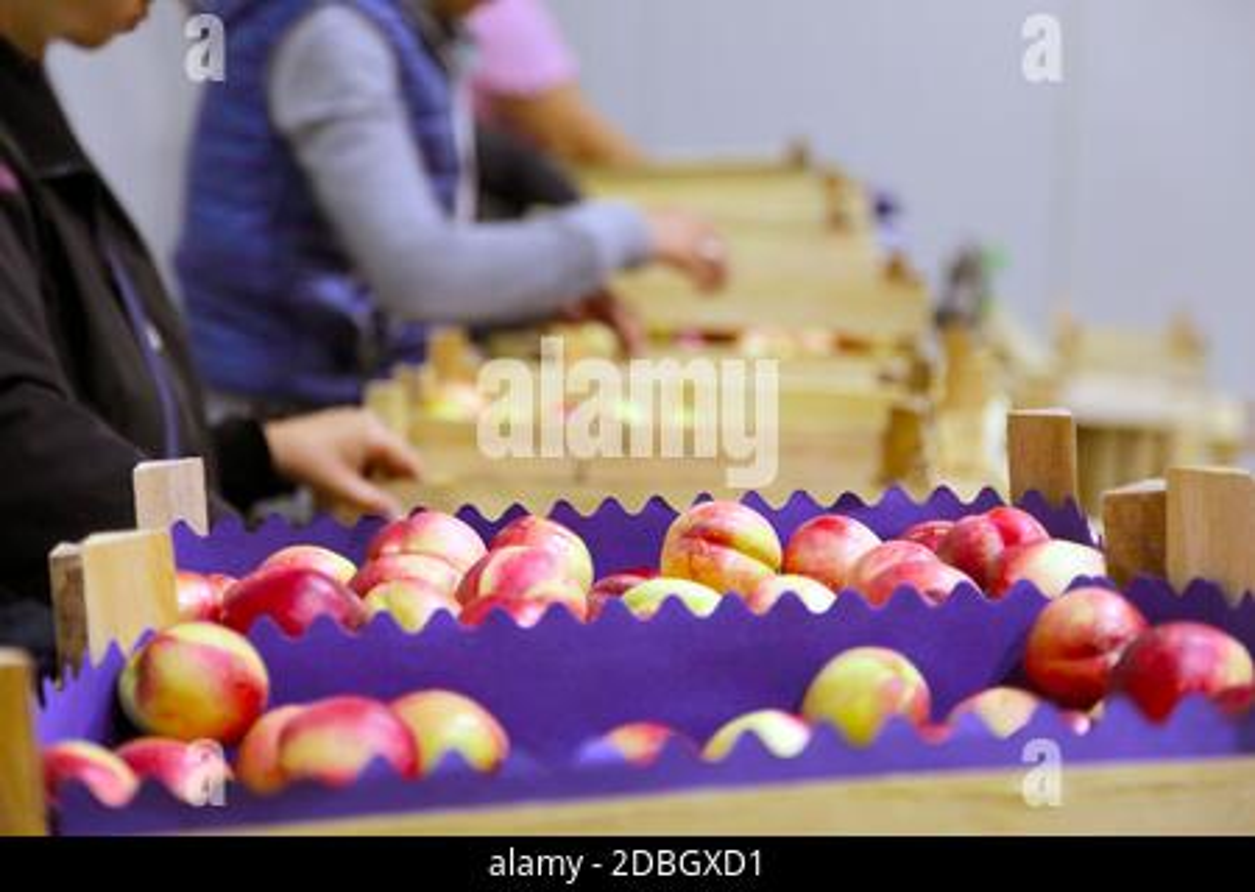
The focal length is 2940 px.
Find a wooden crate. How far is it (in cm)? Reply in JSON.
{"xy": [776, 252], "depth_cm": 340.2}
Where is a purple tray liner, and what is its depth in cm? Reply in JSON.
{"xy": [612, 531], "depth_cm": 164.0}
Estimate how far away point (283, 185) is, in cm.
268.4
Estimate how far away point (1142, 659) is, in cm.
141.1
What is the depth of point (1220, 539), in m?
1.471
